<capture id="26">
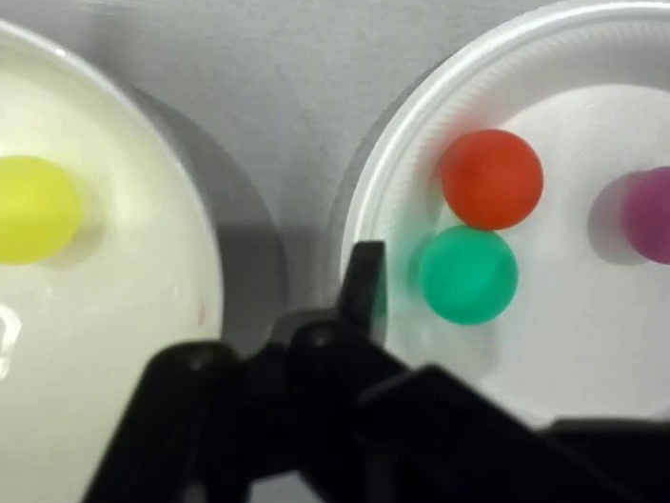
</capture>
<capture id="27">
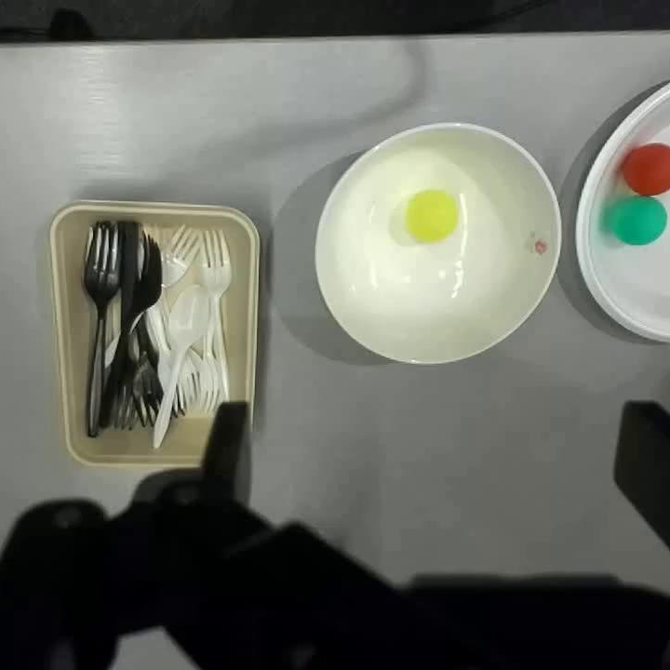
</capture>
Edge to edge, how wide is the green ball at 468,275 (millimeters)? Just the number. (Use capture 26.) 43
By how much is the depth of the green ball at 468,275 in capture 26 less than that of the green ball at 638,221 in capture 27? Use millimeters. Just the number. 260
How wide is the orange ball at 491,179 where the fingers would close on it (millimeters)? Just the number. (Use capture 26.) 42
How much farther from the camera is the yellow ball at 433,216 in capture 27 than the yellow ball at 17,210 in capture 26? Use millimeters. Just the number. 268
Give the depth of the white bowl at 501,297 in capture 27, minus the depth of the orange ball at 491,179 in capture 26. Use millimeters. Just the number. 268
